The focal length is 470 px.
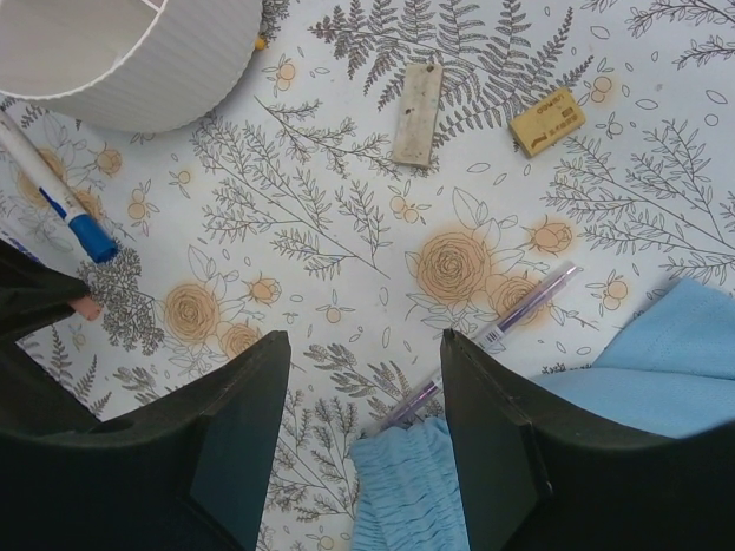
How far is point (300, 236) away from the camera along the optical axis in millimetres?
285

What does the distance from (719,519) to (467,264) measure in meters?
0.232

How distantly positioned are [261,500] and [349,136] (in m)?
0.214

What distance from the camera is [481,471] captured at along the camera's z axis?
9.4 cm

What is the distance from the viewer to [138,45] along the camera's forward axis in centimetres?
19.4

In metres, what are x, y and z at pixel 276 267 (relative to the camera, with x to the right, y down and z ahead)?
(-0.057, -0.005, 0.289)

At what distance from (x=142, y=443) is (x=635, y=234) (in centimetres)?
25.7

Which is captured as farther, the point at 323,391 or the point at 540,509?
the point at 323,391

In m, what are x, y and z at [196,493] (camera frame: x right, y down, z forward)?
(-0.026, 0.033, 0.070)

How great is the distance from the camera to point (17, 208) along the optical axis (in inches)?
12.94

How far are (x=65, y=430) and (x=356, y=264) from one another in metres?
0.251

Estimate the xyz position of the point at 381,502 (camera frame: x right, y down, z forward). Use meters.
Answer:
(0.008, 0.126, 0.255)

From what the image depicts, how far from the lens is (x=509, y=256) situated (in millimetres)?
259

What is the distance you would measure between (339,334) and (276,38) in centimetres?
18.3

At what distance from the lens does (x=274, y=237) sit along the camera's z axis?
28.9 cm

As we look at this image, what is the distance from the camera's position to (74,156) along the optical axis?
1.036 ft

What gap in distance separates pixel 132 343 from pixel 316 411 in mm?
137

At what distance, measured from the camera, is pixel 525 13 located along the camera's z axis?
0.818ft

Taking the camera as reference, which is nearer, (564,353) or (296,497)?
(564,353)

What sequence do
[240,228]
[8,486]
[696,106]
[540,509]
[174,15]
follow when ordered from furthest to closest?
[240,228], [696,106], [174,15], [540,509], [8,486]

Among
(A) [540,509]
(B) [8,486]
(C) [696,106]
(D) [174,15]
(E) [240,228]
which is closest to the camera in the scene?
(B) [8,486]

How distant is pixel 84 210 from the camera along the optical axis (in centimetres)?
30.9

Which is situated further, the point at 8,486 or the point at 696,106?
the point at 696,106
